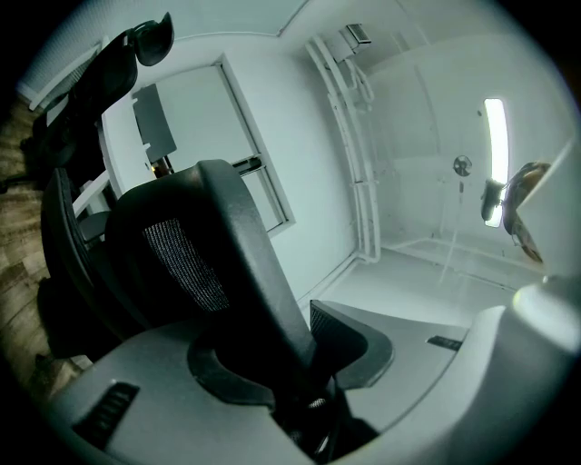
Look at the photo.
Compute the depth of pixel column 294, row 202 in camera coordinates. Report lengths in cm.
149 centimetres

How far from pixel column 326, row 137 is pixel column 404, row 258? Report lengths in cm.
239 centimetres

Please determine whether pixel column 173, row 160 is closer to the camera than pixel column 326, row 137.
yes

Give me the range from the camera to pixel column 409, row 155. Report lengths in cm.
142 centimetres

